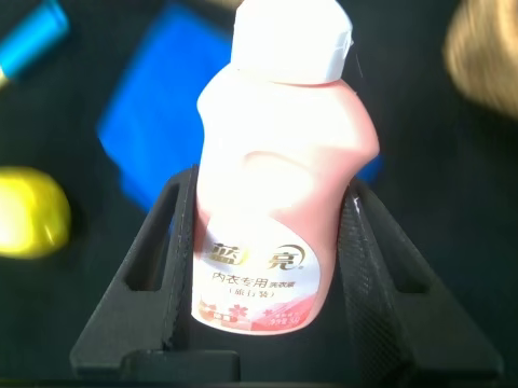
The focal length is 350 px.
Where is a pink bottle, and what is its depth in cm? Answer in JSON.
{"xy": [290, 141], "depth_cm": 9.7}
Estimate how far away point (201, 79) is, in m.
0.213
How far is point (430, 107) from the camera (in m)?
0.211
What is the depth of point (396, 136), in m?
0.219
